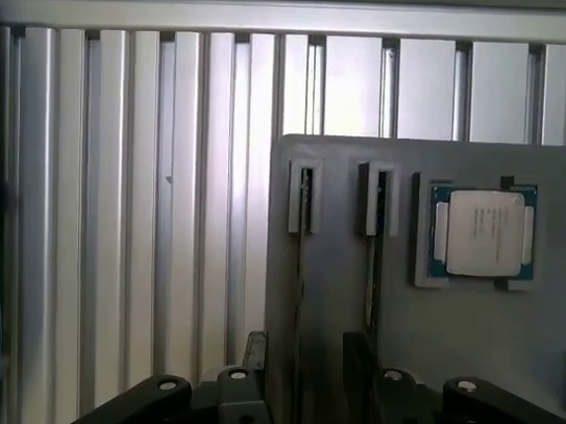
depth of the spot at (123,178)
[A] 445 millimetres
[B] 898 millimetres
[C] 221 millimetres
[C]

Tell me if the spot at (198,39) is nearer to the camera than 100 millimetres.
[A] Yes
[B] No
[B]

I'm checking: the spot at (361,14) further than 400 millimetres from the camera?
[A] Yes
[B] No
[B]

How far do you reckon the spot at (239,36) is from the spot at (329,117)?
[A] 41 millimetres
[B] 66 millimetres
[B]

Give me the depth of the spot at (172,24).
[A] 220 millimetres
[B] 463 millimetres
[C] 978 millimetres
[A]

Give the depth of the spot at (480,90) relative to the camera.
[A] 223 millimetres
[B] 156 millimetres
[A]

